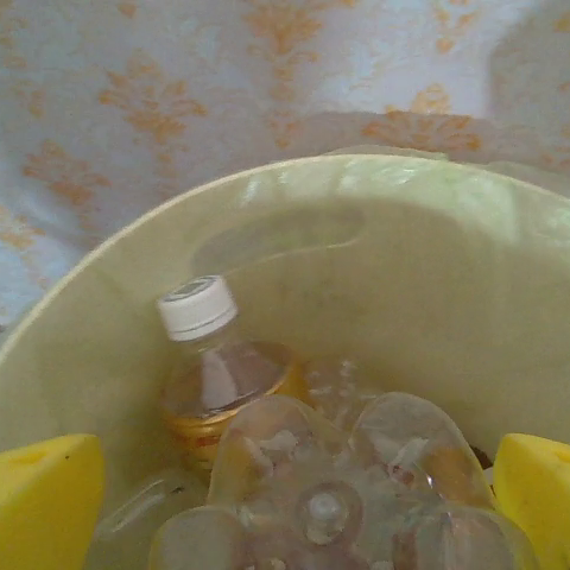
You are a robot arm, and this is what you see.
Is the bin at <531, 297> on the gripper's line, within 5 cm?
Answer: No
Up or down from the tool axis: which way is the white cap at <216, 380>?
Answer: Down
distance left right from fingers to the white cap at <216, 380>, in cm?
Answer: 3.3 cm left
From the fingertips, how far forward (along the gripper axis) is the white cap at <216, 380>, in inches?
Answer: About 3.3 in
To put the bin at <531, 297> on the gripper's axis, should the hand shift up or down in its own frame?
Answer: Down
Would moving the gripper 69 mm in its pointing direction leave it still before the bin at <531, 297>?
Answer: Yes
